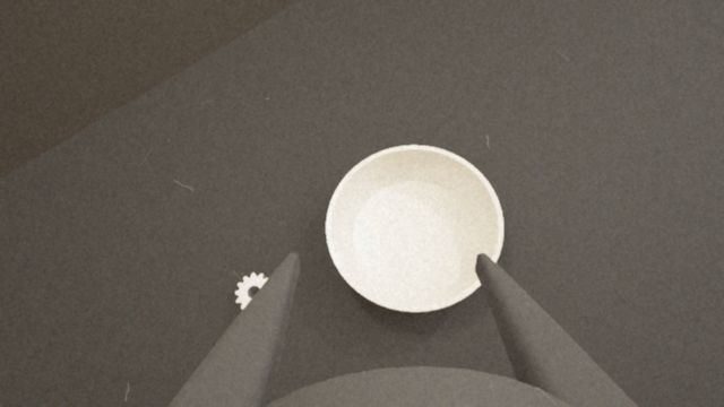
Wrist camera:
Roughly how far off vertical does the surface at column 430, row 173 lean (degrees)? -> Approximately 33 deg
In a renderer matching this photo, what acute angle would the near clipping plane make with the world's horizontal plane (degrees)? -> Approximately 23 deg
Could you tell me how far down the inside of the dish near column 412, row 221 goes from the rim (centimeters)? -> Approximately 2.5 cm
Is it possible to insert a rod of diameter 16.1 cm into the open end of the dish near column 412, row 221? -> No
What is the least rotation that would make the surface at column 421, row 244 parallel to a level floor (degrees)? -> Approximately 0 deg
